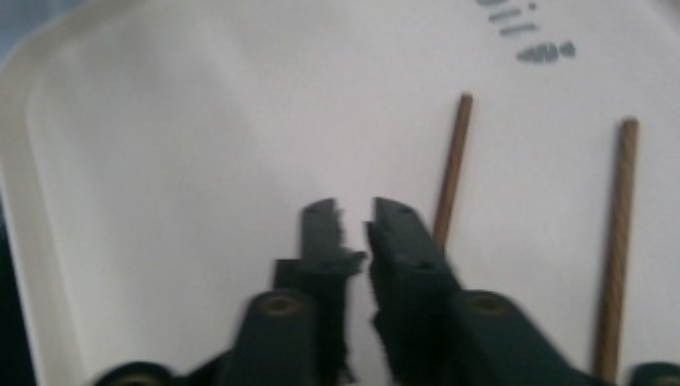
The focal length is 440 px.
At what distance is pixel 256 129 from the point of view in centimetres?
17.7

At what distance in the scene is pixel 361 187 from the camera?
0.534 feet

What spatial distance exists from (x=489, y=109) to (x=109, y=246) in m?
0.16

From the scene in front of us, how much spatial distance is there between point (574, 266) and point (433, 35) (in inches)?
3.91

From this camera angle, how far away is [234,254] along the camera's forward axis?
163 mm

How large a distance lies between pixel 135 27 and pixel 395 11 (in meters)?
0.12

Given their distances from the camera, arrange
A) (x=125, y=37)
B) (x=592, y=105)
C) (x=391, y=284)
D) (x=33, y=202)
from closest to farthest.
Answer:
(x=391, y=284) < (x=592, y=105) < (x=33, y=202) < (x=125, y=37)

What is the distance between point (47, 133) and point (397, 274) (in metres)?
0.19

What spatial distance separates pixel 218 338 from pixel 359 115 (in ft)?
0.33

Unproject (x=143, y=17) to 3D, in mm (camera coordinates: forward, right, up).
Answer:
(204, -93, 83)

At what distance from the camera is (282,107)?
17.8cm

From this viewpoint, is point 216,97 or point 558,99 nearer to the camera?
point 558,99

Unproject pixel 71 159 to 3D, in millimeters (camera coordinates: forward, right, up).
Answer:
(187, -119, 15)

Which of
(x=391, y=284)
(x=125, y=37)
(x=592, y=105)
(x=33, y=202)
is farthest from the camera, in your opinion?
(x=125, y=37)

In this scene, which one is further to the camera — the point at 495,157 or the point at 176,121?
the point at 176,121

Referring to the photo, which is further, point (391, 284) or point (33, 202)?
point (33, 202)

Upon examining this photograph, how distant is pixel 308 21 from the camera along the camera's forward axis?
0.19m

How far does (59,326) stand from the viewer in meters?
0.16

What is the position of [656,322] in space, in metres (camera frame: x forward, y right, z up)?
(0.134, 0.095, -0.039)

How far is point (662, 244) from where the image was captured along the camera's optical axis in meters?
0.14

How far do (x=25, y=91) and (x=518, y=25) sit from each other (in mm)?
220

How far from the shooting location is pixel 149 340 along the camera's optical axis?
0.517 feet

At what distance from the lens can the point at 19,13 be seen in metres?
0.22
